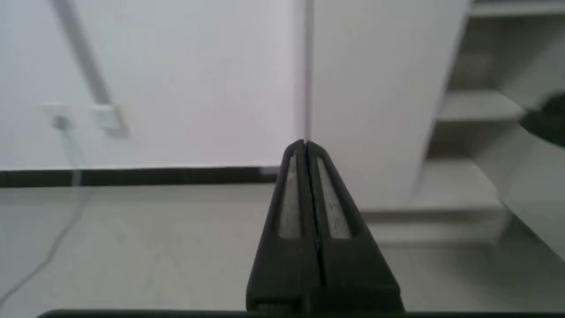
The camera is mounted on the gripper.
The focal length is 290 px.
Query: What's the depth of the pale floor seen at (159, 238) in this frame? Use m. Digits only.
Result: 0.693
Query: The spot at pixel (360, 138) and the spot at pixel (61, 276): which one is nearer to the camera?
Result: spot at pixel (360, 138)
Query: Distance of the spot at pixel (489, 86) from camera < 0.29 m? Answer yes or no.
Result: no
